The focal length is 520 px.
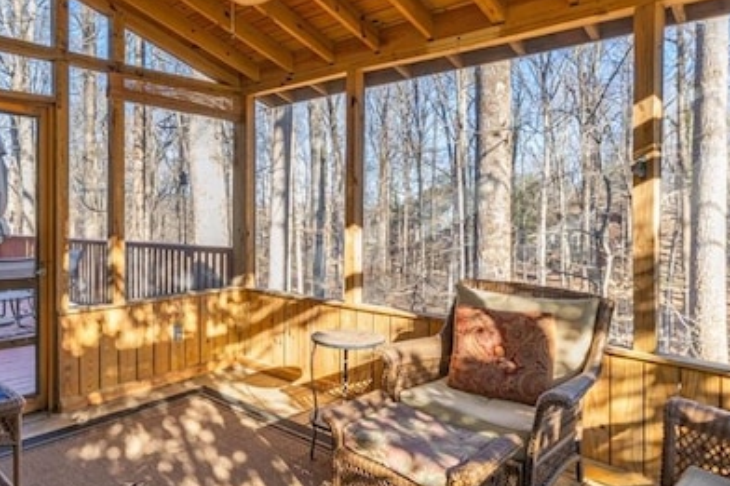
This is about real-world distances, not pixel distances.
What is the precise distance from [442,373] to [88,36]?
11.7 ft

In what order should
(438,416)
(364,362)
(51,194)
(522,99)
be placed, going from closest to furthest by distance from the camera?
(438,416) < (51,194) < (364,362) < (522,99)

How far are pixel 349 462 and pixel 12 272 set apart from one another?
9.07ft

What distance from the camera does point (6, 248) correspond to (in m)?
3.41

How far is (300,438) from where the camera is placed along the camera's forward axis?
3493mm

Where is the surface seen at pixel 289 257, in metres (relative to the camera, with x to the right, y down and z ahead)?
(-0.87, 0.16, 5.83)

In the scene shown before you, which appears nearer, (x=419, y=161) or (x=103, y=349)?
(x=103, y=349)

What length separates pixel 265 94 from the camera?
489cm

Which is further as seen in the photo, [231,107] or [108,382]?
[231,107]

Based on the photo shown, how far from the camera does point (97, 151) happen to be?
3.83 m

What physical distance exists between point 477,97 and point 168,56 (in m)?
3.03

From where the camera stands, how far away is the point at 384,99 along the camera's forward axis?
5.98 meters

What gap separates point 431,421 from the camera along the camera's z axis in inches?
106

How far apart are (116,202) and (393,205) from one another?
9.85ft

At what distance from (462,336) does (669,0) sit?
2175 millimetres

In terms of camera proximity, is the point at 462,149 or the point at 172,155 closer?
the point at 172,155

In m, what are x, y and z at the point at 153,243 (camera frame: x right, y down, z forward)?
(-1.83, 0.00, 4.32)

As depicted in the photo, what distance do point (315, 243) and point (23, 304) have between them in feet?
10.4

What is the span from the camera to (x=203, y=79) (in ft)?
15.3

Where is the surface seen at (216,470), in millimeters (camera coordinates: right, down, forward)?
(-871, 1319, 3001)

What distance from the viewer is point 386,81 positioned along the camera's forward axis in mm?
4271

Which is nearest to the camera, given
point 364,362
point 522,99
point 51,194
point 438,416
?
point 438,416

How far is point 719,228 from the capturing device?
4.41 m
